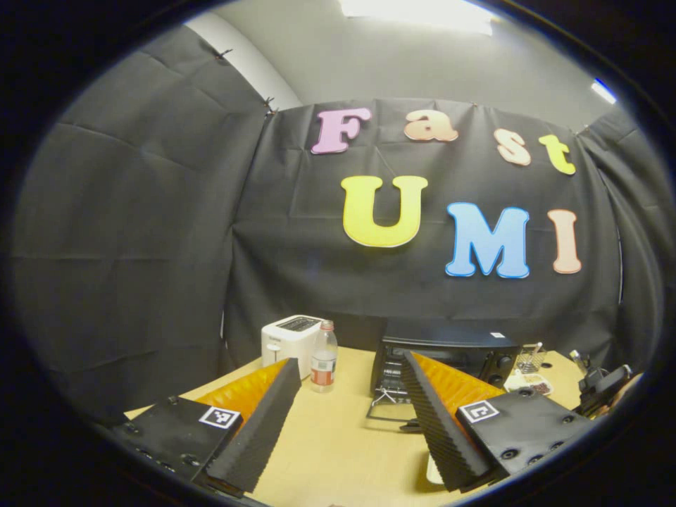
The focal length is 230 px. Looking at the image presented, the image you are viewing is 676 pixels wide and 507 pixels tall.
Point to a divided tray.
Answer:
(529,381)

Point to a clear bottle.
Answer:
(322, 364)

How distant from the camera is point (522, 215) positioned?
2.294 ft

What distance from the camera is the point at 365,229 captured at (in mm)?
856

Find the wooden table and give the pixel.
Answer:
(343,451)

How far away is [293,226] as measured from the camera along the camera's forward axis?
937 mm

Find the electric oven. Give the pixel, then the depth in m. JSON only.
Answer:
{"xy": [448, 355], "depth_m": 0.427}

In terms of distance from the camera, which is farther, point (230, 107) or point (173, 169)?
point (230, 107)

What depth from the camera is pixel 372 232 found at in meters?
0.845

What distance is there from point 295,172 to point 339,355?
37.21 inches

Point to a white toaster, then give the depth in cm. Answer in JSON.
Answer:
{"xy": [289, 340], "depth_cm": 51.7}

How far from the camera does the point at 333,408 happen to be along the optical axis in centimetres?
42.4

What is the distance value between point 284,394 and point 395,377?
21.21 inches

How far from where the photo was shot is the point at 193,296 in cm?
72.7

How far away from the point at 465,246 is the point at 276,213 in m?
0.795

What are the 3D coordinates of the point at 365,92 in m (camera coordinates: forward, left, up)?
(1.866, -0.286, 2.014)

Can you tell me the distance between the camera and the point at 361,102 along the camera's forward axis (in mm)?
1085

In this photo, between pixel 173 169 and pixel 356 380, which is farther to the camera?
pixel 173 169

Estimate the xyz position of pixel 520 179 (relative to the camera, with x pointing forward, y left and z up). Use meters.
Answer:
(0.727, -0.834, 0.391)

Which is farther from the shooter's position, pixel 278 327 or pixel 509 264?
pixel 509 264

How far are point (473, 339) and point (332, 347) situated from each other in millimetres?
356

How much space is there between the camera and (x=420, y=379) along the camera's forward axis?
98 millimetres
